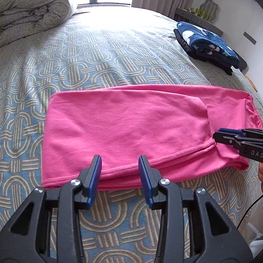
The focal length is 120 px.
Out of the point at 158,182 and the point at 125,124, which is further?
the point at 125,124

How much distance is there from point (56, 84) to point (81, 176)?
0.698ft

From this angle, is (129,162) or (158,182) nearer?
(158,182)

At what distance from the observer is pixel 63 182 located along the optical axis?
0.371ft

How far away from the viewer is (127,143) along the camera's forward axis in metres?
0.154

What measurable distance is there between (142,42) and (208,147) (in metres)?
0.370

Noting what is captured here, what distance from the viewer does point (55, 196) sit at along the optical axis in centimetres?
6.2

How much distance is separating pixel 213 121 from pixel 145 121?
158 mm

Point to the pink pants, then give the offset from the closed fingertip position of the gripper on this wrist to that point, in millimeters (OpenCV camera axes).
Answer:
(128, 129), offset (9, -34, 32)

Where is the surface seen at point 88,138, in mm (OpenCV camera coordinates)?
(-53, 8, 150)

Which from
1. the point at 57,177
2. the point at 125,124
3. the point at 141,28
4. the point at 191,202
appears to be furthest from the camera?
the point at 141,28

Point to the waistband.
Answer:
(254,113)

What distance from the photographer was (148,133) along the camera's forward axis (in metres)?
0.165

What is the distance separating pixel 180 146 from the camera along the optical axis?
0.162 meters

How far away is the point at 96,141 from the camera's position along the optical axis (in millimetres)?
150

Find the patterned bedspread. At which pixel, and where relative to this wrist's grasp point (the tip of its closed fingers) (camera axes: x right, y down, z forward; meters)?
(104, 66), offset (-0.043, -0.174, 0.113)

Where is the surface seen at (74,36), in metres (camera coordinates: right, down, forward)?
(-0.195, -0.344, 0.318)

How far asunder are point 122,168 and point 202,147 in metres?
0.124

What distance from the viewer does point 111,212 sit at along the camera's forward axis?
0.127 metres

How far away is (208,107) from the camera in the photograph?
0.233m
